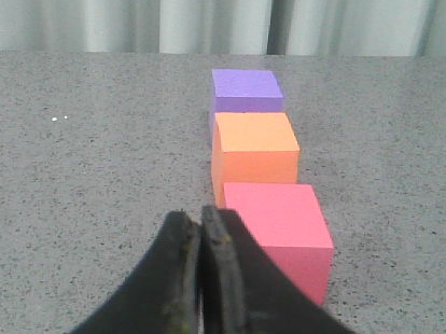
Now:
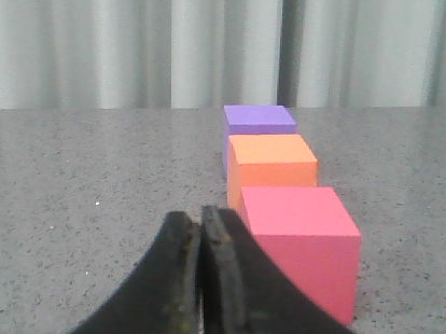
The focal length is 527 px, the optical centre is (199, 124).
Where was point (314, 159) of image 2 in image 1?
[296, 146]
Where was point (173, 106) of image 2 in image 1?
[162, 50]
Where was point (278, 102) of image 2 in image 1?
[268, 51]
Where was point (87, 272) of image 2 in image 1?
[74, 255]
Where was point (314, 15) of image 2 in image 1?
out of view
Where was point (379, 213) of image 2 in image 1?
[356, 190]
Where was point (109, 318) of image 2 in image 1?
on the gripper
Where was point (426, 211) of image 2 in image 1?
[401, 188]
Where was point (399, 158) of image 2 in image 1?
[382, 122]
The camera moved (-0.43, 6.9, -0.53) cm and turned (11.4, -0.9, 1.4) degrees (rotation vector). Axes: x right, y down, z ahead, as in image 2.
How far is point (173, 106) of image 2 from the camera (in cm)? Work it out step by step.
Same point in image 1: (162, 50)
Lens distortion: small
Without the rotation = (162, 50) rotated by (-11.4, 0.9, -1.4) degrees = (170, 156)
Disparity in y = 156 - 106 = 50 px
Pixels from centre = 156 - 124 = 32 px
Depth = (focal length × move down - pixels from centre × move ahead) / disparity = (527 × 6.9 - 32 × (-0.53)) / 50 = (3636.3 - (-16.96)) / 50 = 3653.26 / 50 = 73.1 cm
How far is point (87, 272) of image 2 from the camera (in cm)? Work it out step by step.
Same point in image 1: (74, 255)
Lens distortion: small
Without the rotation = (74, 255) rotated by (-11.4, 0.9, -1.4) degrees = (79, 376)
Disparity in y = 376 - 272 = 104 px
Pixels from centre = 376 - 124 = 252 px
Depth = (focal length × move down - pixels from centre × move ahead) / disparity = (527 × 6.9 - 252 × (-0.53)) / 104 = (3636.3 - (-133.56)) / 104 = 3769.86 / 104 = 36.2 cm
